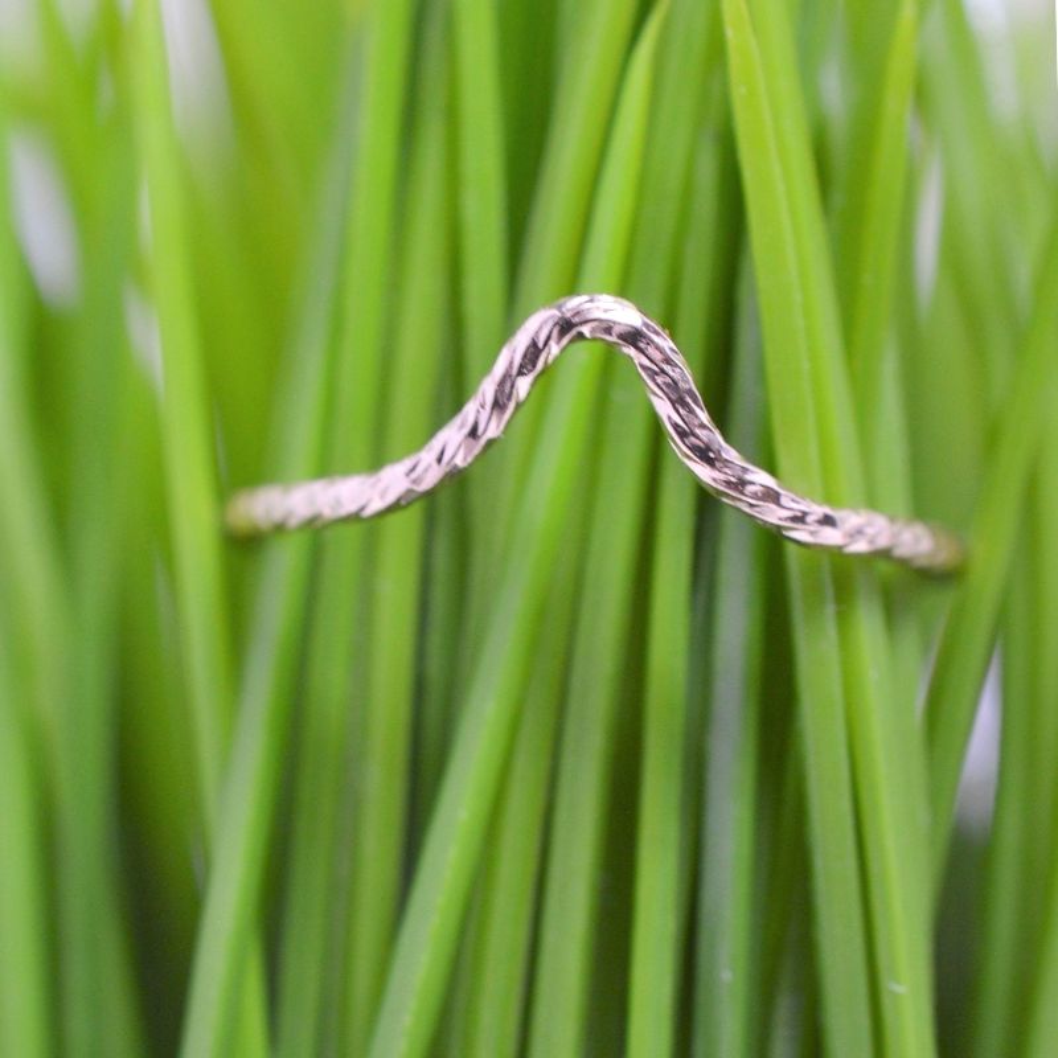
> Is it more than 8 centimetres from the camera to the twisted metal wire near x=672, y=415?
nope
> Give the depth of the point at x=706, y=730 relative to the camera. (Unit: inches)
1.9 inches
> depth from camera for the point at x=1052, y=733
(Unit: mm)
51 millimetres
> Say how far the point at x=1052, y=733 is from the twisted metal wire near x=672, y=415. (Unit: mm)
17 millimetres
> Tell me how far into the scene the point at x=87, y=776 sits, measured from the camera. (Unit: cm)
5.1 centimetres
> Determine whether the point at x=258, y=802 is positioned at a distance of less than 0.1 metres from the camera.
yep
